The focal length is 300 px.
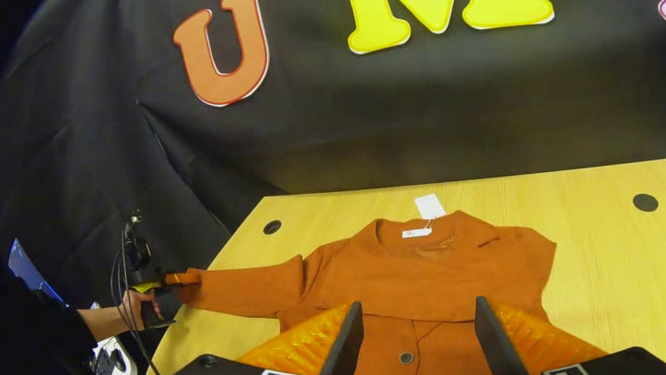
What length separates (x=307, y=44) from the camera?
0.527 meters

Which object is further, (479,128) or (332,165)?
(332,165)

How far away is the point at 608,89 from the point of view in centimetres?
32.2

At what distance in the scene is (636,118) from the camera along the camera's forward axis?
1.050 ft

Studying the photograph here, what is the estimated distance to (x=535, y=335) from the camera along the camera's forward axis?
0.085 metres

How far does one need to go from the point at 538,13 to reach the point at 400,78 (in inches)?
11.54

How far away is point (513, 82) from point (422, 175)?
1.015ft

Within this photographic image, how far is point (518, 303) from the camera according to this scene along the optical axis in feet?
0.971

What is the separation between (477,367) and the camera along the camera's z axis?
0.864 ft

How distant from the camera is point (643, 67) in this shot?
0.250 meters

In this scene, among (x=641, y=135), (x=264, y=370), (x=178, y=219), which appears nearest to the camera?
(x=264, y=370)

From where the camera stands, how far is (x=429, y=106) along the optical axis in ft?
1.677

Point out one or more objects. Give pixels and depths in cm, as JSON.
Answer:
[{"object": "outstretched sleeve", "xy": [242, 288], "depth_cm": 60.7}, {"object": "pale wooden table", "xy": [649, 282], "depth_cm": 20.5}, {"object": "orange buttoned garment", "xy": [432, 300], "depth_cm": 37.0}]

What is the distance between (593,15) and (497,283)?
541mm

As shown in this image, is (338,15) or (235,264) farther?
(235,264)

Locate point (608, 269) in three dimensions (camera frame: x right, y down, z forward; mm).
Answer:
(394, 150, 270)

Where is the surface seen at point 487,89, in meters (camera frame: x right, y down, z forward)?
(0.266, -0.204, 0.441)

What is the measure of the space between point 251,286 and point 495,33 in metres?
0.738
